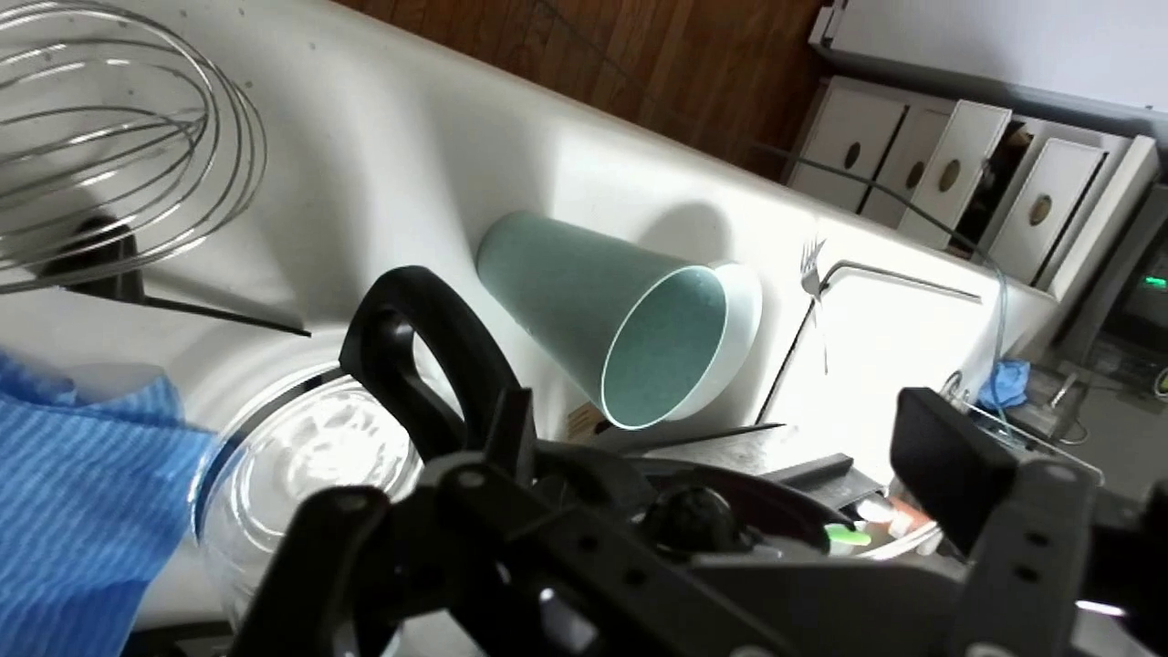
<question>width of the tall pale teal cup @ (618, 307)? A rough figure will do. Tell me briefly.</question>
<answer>About 3 inches.</answer>
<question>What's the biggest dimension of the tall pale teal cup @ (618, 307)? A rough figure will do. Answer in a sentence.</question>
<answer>That's around 5 inches.</answer>
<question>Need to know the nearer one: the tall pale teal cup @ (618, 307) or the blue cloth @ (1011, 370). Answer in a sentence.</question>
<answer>I'd say the tall pale teal cup.</answer>
